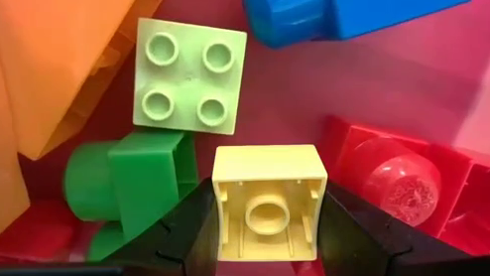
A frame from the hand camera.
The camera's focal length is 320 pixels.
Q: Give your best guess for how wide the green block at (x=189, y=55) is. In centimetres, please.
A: 3.1 centimeters.
